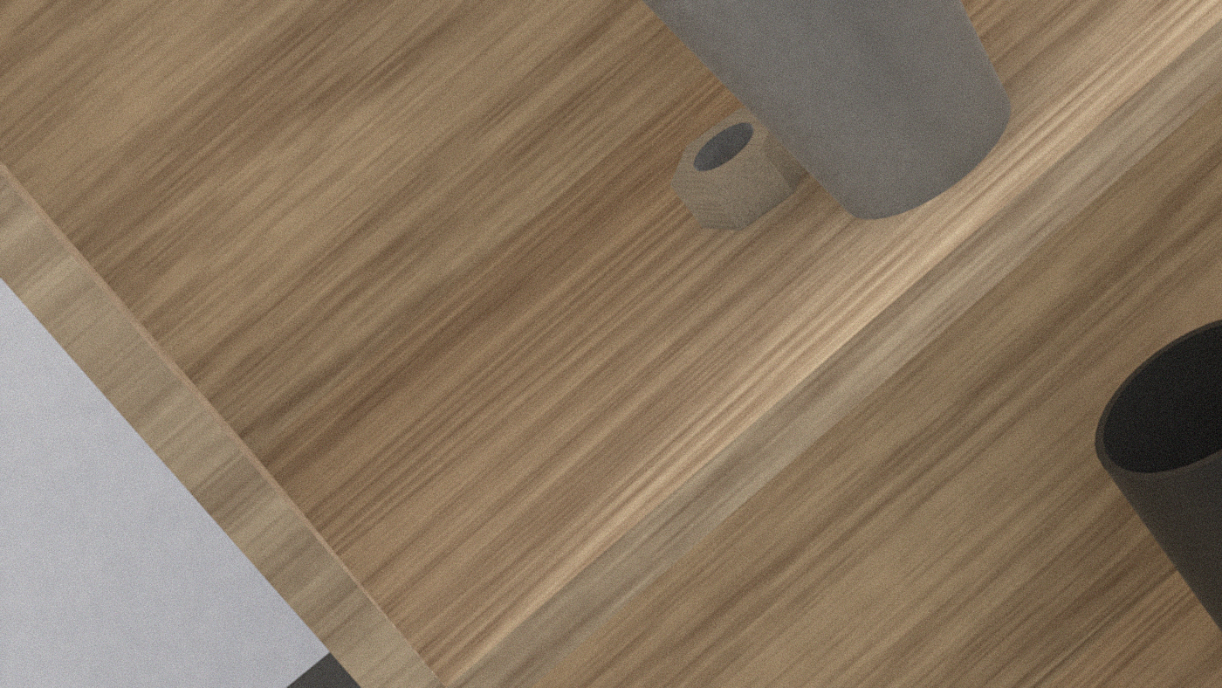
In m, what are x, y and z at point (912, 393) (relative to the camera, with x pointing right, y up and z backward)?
(0.098, -0.016, -1.110)

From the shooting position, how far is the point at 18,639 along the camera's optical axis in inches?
122.65

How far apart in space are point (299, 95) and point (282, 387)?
0.295ft

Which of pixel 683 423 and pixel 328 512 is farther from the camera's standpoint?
pixel 328 512

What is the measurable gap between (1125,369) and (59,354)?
213.5 cm

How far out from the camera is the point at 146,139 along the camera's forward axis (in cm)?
100.0

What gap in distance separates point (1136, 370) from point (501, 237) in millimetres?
204

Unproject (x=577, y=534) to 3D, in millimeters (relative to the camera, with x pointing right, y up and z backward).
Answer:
(-9, -49, -880)

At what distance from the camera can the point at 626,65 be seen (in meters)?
1.04

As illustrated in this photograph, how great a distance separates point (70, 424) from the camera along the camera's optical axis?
316.2cm

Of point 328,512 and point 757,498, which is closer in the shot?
point 328,512

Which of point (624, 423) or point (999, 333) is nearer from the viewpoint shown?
point (624, 423)

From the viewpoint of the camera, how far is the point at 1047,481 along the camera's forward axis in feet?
3.73

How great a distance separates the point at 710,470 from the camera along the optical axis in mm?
869

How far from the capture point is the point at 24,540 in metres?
3.12

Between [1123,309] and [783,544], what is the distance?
138mm

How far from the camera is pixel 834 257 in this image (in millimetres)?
912

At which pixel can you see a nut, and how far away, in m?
(735,173), 0.949 m
